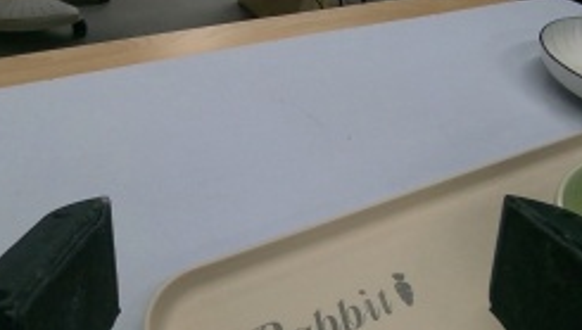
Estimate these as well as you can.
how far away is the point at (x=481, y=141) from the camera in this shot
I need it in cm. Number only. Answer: 37.5
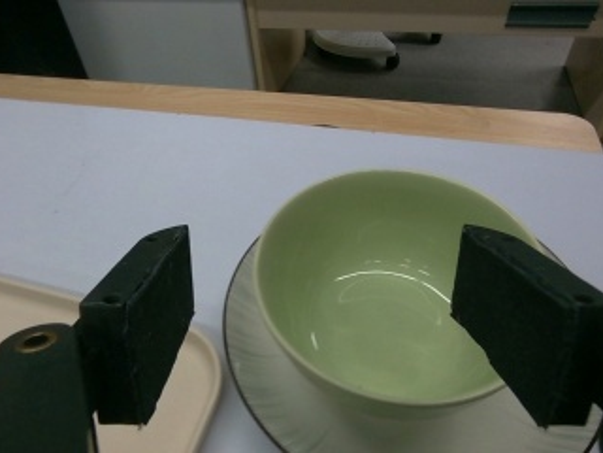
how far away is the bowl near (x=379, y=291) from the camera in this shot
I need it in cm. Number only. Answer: 23.1
